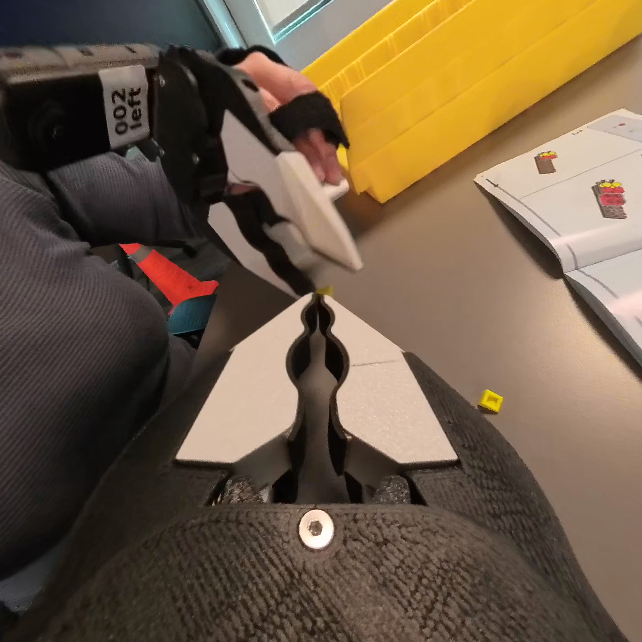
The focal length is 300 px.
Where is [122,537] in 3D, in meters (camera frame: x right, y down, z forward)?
(-0.035, 0.038, 0.052)

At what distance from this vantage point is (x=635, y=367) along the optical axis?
13.1 cm

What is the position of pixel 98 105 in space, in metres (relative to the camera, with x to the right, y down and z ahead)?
(-0.113, -0.110, 0.151)

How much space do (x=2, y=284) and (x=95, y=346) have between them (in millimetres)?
77

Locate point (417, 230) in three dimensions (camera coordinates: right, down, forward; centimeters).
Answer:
(8.1, -7.6, 25.2)

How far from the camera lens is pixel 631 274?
14.6 centimetres

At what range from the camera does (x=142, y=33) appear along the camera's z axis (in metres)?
1.064

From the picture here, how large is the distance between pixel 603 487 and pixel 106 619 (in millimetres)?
158

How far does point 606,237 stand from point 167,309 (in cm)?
204.1

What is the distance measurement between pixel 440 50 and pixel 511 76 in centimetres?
7.8

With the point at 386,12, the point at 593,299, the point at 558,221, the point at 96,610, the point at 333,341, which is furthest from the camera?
the point at 386,12

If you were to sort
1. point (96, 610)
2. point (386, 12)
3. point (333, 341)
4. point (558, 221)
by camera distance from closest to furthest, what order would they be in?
point (96, 610)
point (333, 341)
point (558, 221)
point (386, 12)

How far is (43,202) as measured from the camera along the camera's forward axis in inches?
10.72

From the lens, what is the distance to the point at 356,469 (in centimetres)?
7.2

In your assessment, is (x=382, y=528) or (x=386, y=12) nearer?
(x=382, y=528)

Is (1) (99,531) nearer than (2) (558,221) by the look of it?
Yes

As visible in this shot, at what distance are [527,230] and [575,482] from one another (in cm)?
15.4

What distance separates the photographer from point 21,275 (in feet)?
0.759

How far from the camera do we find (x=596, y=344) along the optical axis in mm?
143

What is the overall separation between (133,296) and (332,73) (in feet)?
1.192

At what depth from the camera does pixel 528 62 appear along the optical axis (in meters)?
0.249

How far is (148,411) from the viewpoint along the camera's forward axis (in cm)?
31.6
